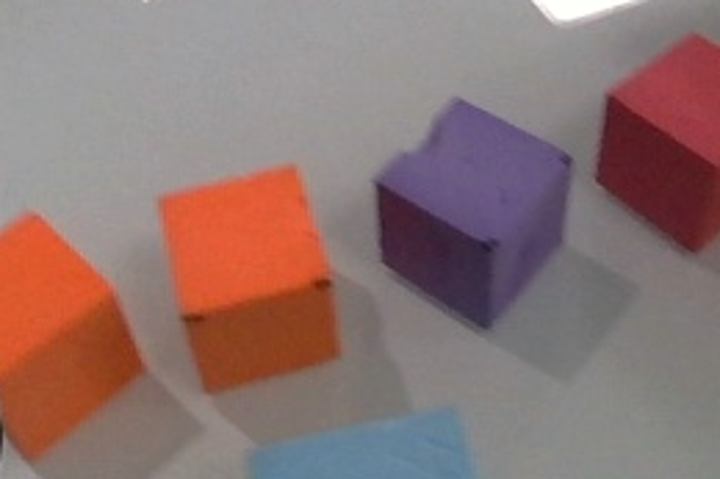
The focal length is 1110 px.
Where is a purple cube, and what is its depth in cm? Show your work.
Position in the image: (474, 200)
Edges: (419, 285), (522, 130)
Span in pixels = √((522 − 419)² + (285 − 130)²) = 186 px
Real span ≈ 7.8 cm
Depth = focal length × real span ÷ span in pixels = 1110 × 7.8 ÷ 186 = 46.5 cm
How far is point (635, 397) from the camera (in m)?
0.443
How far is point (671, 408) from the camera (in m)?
0.439
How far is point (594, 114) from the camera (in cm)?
55.0
